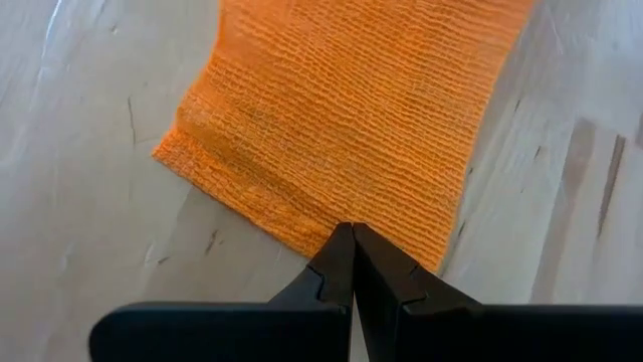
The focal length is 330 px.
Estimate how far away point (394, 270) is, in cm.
7.1
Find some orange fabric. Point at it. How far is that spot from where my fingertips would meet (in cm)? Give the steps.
Where the fingertips would meet: pixel (354, 241), depth: about 11.0 cm
Orange fabric: pixel (323, 134), depth: about 9.4 cm
Forward = object depth - fingertip depth = 9.4 - 11.0 = -1.6 cm
Right of the fingertips: about -1.0 cm
Down from the fingertips: about -3.3 cm
Distance = sqrt(forward^2 + right^2 + down^2) = sqrt((-1.6)^2 + (-1.0)^2 + (-3.3)^2) = 3.8 cm
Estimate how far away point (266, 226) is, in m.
0.089
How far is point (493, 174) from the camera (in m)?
0.100
